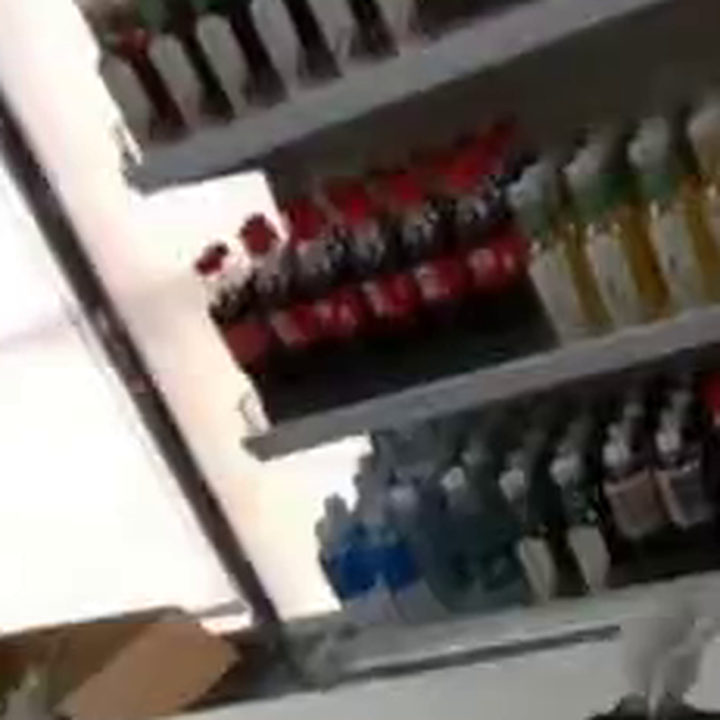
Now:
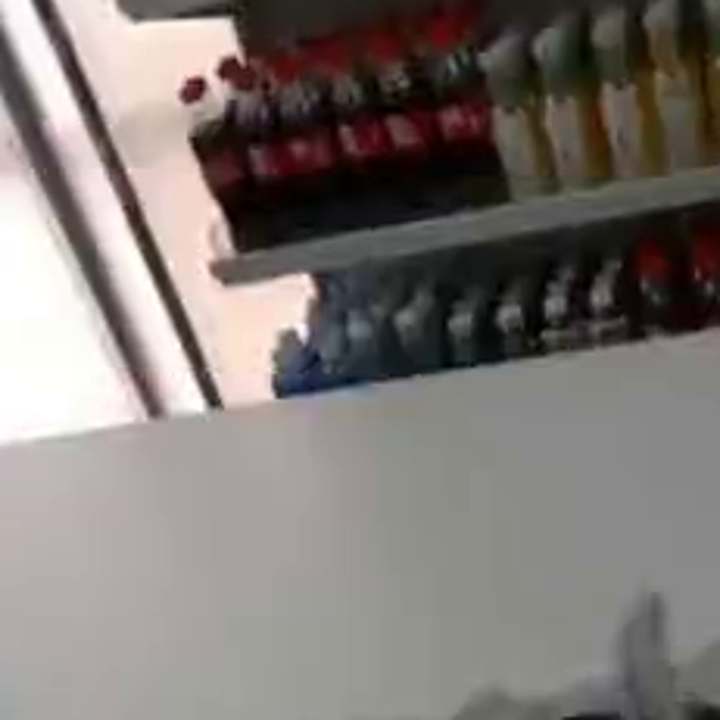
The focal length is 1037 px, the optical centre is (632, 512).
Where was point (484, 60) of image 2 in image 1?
[513, 195]
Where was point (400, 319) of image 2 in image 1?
[447, 480]
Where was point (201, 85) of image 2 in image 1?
[221, 252]
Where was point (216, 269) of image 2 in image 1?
[251, 445]
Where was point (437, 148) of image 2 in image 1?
[470, 296]
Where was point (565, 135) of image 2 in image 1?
[610, 268]
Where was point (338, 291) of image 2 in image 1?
[390, 447]
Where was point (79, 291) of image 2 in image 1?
[149, 453]
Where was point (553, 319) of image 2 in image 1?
[614, 469]
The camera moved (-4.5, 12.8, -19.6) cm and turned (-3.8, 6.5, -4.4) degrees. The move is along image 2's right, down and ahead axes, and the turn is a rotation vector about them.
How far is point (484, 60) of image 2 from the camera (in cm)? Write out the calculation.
Match in image 1: (513, 195)
Lens distortion: small
Corrected for the turn = (513, 195) rotated by (3.8, -6.5, 4.4) degrees = (416, 98)
Disparity in x = 416 - 484 = -68 px
Pixels from centre = 416 - 632 = -216 px
Depth = (focal length * move right - pixels from centre * move ahead) / disparity = (1037 * (-4.5) - (-216) * (-19.6)) / (-68) = (-4666.5 - 4233.6) / (-68) = -8900.1 / (-68) = 130.9 cm
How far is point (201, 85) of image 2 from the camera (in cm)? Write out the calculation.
Match in image 1: (221, 252)
Lens distortion: small
Corrected for the turn = (221, 252) rotated by (3.8, -6.5, 4.4) degrees = (94, 123)
Disparity in x = 94 - 201 = -107 px
Pixels from centre = 94 - 632 = -538 px
Depth = (focal length * move right - pixels from centre * move ahead) / disparity = (1037 * (-4.5) - (-538) * (-19.6)) / (-107) = (-4666.5 - 10544.8) / (-107) = -15211.3 / (-107) = 142.2 cm
